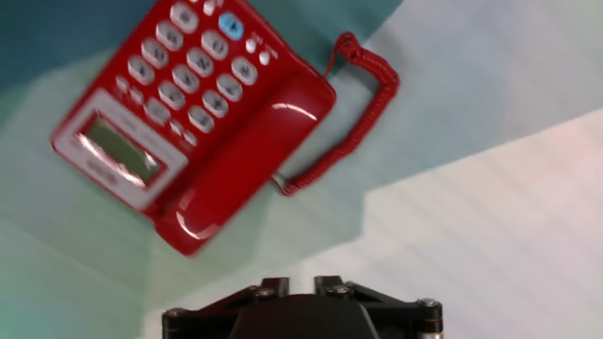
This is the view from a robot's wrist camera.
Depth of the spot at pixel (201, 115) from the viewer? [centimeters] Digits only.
35.6
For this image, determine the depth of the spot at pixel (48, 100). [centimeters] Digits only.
40.5
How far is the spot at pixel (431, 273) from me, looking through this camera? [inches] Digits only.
18.8
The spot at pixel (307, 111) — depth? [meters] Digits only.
0.360
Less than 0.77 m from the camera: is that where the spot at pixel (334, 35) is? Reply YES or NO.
YES
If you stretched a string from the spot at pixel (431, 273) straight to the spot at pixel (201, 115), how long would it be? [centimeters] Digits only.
30.3
